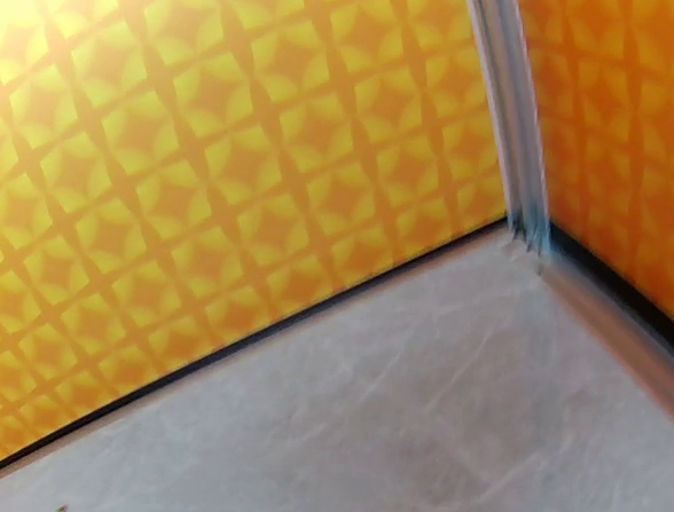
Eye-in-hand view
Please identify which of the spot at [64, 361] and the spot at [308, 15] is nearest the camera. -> When the spot at [64, 361] and the spot at [308, 15] are compared by distance to the camera, the closer is the spot at [308, 15].
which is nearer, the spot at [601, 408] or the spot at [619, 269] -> Looking at the spot at [601, 408] and the spot at [619, 269], the camera sits closer to the spot at [601, 408].
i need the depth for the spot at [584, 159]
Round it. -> From the viewpoint of this photo, the spot at [584, 159] is 42 cm away.
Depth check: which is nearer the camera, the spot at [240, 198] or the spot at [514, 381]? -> Depth-wise, of the spot at [240, 198] and the spot at [514, 381], the nearer is the spot at [514, 381].
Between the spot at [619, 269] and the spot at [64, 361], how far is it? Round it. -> The straight-line distance between the spot at [64, 361] and the spot at [619, 269] is 61 cm.
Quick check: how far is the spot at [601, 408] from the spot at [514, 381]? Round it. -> The real-world distance between the spot at [601, 408] and the spot at [514, 381] is approximately 8 cm.
